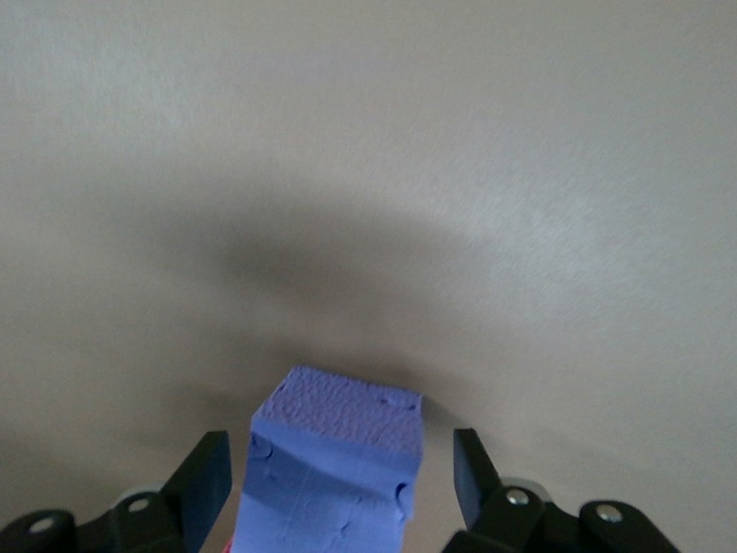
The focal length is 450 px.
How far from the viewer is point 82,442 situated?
0.219 metres

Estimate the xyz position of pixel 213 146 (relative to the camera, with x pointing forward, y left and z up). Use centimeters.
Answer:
(19.9, 7.0, 5.9)

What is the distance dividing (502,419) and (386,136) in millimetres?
134

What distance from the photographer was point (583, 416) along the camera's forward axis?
19.4 centimetres

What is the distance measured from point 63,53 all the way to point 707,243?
11.54 inches

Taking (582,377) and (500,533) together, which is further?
(582,377)

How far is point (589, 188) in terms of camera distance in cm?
18.4

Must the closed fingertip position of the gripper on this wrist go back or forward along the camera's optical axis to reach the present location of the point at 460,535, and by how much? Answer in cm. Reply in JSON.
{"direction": "back", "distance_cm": 7.6}

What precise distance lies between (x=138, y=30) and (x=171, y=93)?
0.031 m

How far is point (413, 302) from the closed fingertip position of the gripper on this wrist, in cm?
6.6

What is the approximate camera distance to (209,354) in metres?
0.208

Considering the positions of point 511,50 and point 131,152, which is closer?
point 511,50

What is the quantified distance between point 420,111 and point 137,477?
21.9cm

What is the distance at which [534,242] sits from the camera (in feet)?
0.619

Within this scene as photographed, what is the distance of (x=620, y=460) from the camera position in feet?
0.638

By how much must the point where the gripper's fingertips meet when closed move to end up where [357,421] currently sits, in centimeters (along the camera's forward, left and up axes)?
(0.1, -0.6, 0.7)

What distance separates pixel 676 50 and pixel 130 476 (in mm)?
309

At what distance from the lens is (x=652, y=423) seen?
19.1 cm

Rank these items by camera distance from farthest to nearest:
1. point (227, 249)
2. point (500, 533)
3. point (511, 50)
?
point (227, 249) > point (511, 50) > point (500, 533)

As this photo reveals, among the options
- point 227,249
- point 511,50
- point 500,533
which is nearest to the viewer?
point 500,533

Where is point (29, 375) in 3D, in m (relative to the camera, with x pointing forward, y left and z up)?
(0.218, 0.169, -0.048)

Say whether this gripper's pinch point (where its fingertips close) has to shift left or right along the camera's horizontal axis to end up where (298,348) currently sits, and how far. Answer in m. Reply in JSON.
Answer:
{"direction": "left", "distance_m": 0.022}

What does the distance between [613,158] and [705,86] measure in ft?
0.143

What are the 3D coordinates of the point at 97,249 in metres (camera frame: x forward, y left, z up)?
(0.209, 0.129, 0.014)

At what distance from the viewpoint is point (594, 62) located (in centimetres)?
17.9

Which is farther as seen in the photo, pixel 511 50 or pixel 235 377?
pixel 235 377

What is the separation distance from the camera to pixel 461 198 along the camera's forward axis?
0.623 ft
